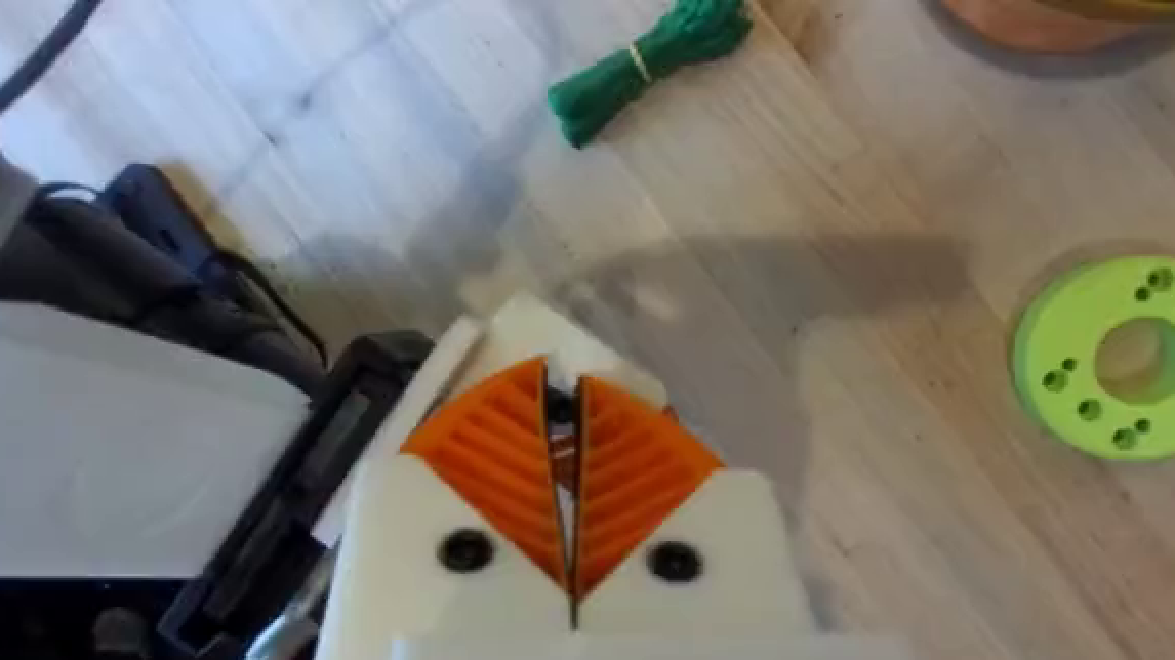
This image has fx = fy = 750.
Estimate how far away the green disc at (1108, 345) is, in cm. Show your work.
True span ≈ 8.5 cm
Edges: (1108, 261), (1108, 458)
Span in the image = 458 − 261 = 197 px
Depth = focal length × true span ÷ span in the image = 750 × 8.5 ÷ 197 = 32.4 cm
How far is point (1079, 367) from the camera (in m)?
0.32
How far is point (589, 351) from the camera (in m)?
0.21
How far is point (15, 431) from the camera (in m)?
0.15
